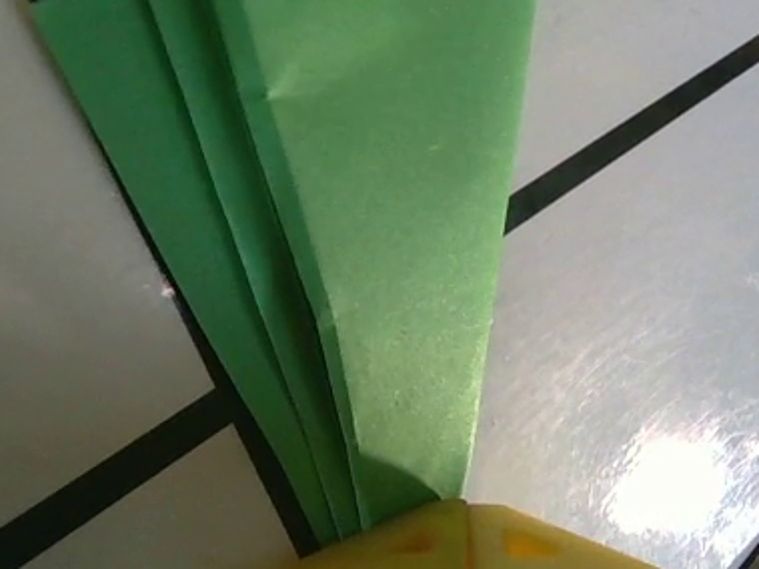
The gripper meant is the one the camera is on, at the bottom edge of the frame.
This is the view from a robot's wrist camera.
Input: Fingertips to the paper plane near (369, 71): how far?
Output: It measures 5.7 cm.
